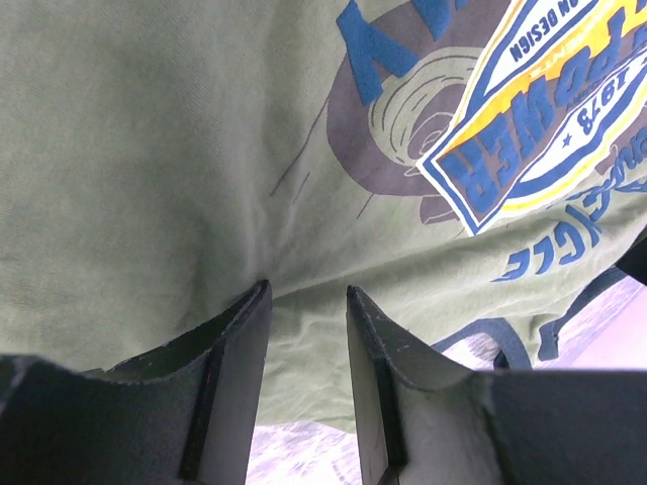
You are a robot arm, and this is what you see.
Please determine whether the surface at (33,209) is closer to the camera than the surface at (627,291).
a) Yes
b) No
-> a) Yes
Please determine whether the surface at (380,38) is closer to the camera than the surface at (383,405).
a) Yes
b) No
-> b) No
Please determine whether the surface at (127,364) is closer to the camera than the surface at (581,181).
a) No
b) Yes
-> b) Yes
